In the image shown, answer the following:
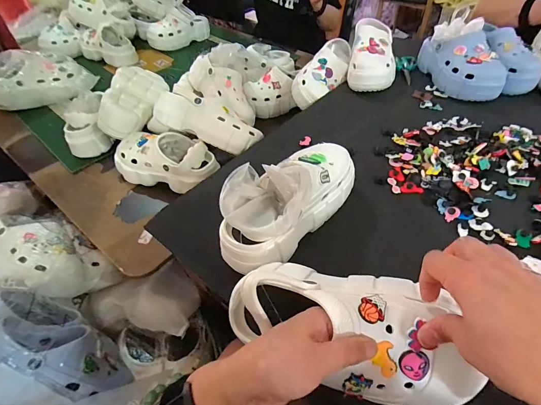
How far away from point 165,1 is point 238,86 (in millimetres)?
740

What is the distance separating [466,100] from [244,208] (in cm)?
61.4

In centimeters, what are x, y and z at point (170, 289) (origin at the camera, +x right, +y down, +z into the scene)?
(-20.6, 18.1, 65.7)

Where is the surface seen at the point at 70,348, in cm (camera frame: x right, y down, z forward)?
(-29.9, 21.9, 47.9)

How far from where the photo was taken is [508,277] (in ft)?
0.674

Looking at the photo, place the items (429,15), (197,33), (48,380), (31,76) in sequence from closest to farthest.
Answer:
(48,380)
(31,76)
(197,33)
(429,15)

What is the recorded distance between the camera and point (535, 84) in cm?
68.2

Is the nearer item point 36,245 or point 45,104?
point 36,245

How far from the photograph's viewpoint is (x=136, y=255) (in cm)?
61.0

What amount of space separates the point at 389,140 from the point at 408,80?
27.4 cm

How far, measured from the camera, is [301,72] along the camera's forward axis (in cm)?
81.1

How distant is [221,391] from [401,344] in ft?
0.501

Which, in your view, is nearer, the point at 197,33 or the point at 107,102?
the point at 107,102

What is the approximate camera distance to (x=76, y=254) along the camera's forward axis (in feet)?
2.206

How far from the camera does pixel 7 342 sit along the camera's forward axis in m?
0.431

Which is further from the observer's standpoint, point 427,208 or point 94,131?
point 94,131

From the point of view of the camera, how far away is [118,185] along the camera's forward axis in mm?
730

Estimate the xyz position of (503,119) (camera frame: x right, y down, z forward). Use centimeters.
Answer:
(51.0, -18.2, 66.3)

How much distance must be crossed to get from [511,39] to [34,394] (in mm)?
1115

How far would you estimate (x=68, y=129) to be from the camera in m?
0.750

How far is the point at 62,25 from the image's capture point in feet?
4.022

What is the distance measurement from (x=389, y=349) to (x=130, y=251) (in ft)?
1.696

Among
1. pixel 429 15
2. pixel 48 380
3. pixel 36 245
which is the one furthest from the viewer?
pixel 429 15
